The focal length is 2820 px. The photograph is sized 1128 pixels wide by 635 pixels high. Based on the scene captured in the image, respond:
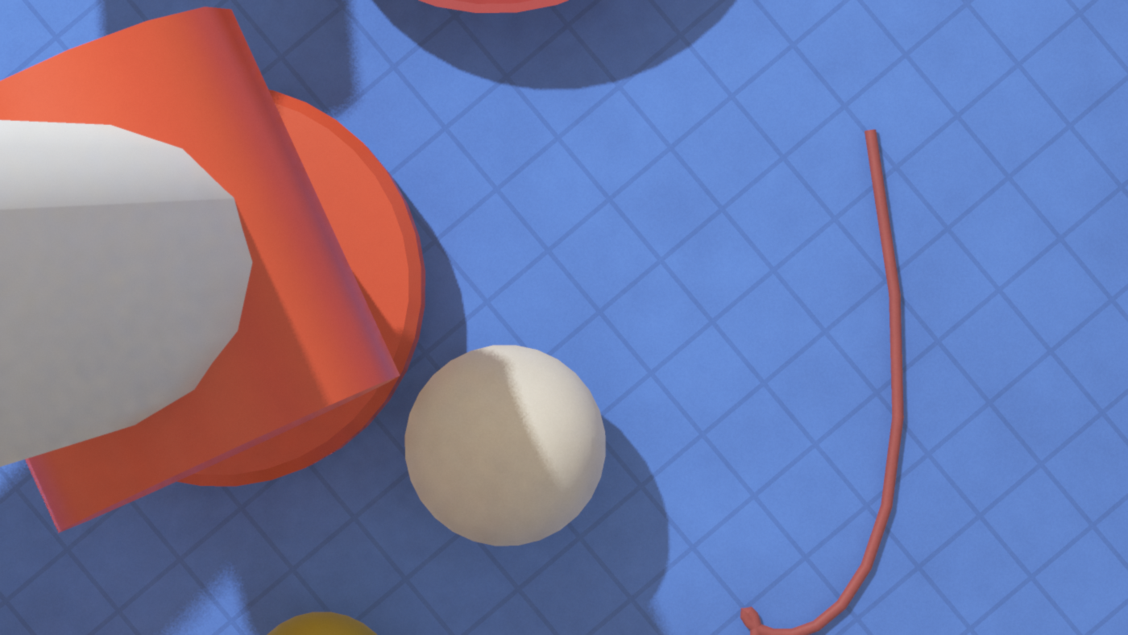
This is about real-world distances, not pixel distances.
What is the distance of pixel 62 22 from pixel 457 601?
241mm

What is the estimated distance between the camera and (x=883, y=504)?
3.163ft

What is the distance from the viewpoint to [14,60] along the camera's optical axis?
970 millimetres

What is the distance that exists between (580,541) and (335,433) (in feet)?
0.316

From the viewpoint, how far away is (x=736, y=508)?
96.8 centimetres

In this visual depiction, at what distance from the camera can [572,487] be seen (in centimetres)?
91.3

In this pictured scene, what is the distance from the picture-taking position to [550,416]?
0.907 m

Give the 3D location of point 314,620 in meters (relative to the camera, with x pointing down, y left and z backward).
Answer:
(0.100, 0.082, -0.932)

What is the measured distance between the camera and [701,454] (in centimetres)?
96.8

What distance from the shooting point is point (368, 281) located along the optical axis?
93.4 cm

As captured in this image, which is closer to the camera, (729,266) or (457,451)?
(457,451)

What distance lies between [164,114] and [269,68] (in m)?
0.243

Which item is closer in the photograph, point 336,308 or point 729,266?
point 336,308

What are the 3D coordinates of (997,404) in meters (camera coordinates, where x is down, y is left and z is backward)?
(0.030, -0.149, -0.968)

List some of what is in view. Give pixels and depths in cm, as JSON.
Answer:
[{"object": "ball", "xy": [505, 445], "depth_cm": 90.1}]

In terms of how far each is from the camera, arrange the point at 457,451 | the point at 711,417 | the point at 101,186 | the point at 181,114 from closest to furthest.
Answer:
the point at 101,186 → the point at 181,114 → the point at 457,451 → the point at 711,417

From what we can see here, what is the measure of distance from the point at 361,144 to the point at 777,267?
14.9cm

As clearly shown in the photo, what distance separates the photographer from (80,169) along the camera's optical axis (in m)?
0.631
